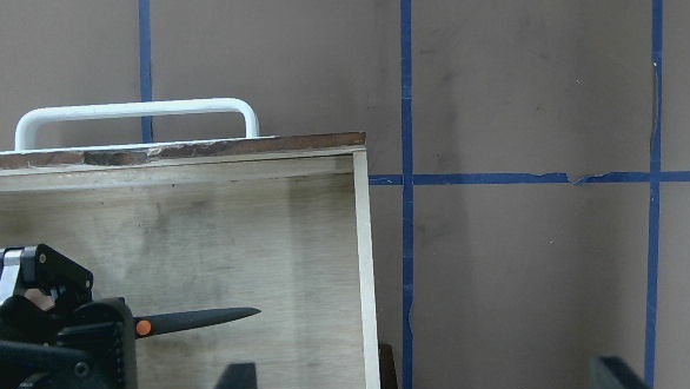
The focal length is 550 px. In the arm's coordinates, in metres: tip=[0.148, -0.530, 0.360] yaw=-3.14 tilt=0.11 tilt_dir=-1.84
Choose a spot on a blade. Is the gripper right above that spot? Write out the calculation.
Blade: pixel (200, 318)
Spot straight below the gripper: (385, 232)
Error right in the image ≈ -0.135 m
Error up in the image ≈ -0.043 m
Image right, in the arm's axes = (cos(yaw), sin(yaw)) = (cos(-3.14), sin(-3.14)) = (-1.000, -0.002)
Image up, in the arm's axes = (-sin(yaw), cos(yaw)) = (0.002, -1.000)
Move = error right × image right + error up × image up = -0.135 × (-1.000, -0.002) + (-0.043) × (0.002, -1.000) = (0.135, 0.043) m
Target = tip + move = (0.148, -0.530) + (0.135, 0.043) = (0.283, -0.487) m
Distance to move = √(0.135² + 0.043²) = 0.142 m
Lined up (within 0.02 m)? 0.142 ≥ 0.02, so no
